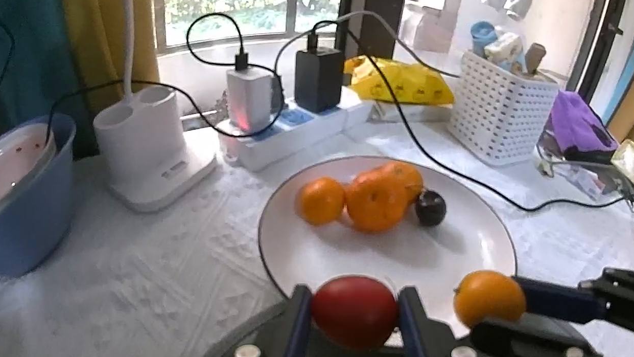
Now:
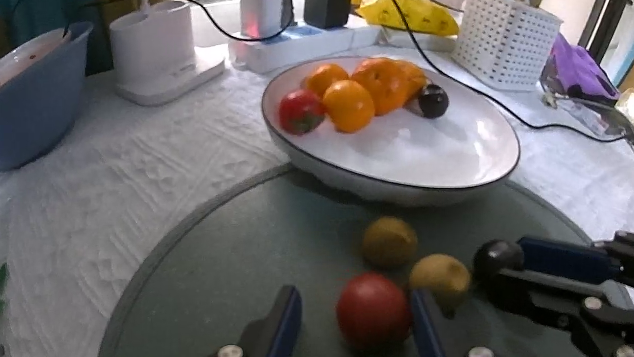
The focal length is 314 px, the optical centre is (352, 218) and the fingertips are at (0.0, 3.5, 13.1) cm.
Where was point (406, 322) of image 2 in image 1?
out of view
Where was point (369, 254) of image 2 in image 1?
out of view
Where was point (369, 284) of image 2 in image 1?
out of view
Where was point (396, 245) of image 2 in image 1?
out of view
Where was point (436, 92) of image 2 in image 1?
[433, 202]
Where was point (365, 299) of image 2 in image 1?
out of view
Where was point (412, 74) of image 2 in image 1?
[408, 179]
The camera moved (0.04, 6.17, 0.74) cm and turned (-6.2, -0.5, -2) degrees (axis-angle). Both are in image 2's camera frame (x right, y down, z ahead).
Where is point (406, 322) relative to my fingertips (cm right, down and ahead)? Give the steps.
Match in image 1: out of view, so can't triangulate
Estimated depth ≈ 11.3 cm
Right of the camera ≈ 2.0 cm
Down from the camera ≈ 3.9 cm
From the fingertips = (right, down, depth) - fingertips = (2.0, 3.9, 11.3) - (0.0, 3.5, 13.1) = (2.0, 0.4, -1.8) cm
Between the fingers? maybe
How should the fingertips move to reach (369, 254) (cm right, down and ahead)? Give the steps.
Match in image 1: out of view, so can't triangulate
Estimated depth ≈ 14.3 cm
Right of the camera = (x - centre x) * depth / focal length = (369 - 352) * 14.3 / 314 = 0.8 cm
Down from the camera = (y - centre y) * depth / focal length = (254 - 218) * 14.3 / 314 = 1.6 cm
From the fingertips = (right, down, depth) - fingertips = (0.8, 1.6, 14.3) - (0.0, 3.5, 13.1) = (0.8, -1.9, 1.2) cm
Between the fingers? no
